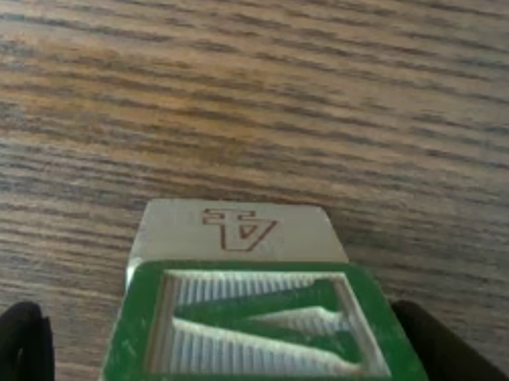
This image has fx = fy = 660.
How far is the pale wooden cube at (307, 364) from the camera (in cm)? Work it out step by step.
Physical span ~ 3.1 cm
Edge pixels: (106, 364), (418, 364)
Apparent span = 418 - 106 = 312 px
Depth = focal length * physical span / apparent span = 660 * 3.1 / 312 = 6.6 cm
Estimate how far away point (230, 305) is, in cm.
7.4
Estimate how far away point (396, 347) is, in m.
0.068
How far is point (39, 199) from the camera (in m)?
0.116
